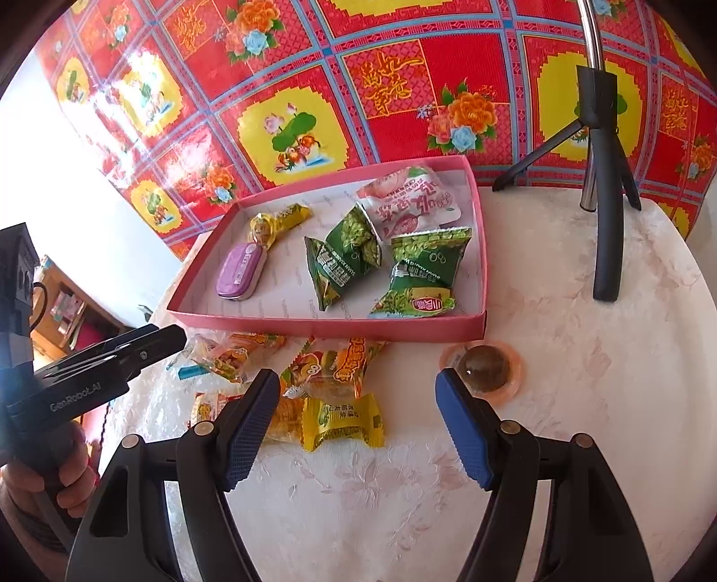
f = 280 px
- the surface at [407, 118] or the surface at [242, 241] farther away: The surface at [242, 241].
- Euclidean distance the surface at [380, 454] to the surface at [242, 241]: 27.6 centimetres.
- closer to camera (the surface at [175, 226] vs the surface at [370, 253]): The surface at [370, 253].
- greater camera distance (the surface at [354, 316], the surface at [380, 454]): The surface at [354, 316].
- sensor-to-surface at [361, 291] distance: 19.8 centimetres.
